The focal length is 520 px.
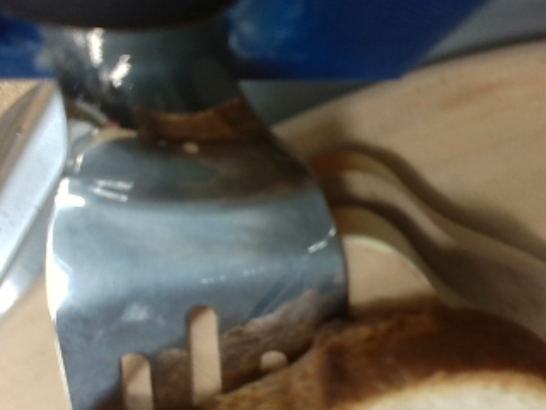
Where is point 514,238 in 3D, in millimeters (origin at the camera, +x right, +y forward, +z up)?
(46, 104, -7)

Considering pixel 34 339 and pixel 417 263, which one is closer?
pixel 417 263

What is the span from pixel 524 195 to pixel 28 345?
4.08 inches

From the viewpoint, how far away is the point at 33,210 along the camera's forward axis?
11.7cm

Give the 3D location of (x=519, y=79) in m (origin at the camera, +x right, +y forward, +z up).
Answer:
(0.043, 0.094, 0.022)

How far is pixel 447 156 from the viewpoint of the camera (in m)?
0.098

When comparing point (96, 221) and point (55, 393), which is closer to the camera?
point (96, 221)

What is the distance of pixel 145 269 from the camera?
7.8 cm

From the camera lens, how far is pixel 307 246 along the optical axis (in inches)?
3.11

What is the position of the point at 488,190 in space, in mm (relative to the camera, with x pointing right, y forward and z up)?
(40, 101, 2)

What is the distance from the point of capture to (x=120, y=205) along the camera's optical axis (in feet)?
0.255

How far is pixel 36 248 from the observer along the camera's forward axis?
11.9 centimetres

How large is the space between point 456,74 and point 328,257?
42 millimetres

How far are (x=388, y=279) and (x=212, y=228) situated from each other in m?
0.029

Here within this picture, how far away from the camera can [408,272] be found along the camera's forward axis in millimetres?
82

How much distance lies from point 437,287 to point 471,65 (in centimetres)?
4.0

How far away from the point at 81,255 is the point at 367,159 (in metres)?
0.049

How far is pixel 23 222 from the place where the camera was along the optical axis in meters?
0.118

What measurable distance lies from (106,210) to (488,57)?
0.071 meters

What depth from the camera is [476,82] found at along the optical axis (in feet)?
0.307

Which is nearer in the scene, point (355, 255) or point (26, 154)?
point (355, 255)
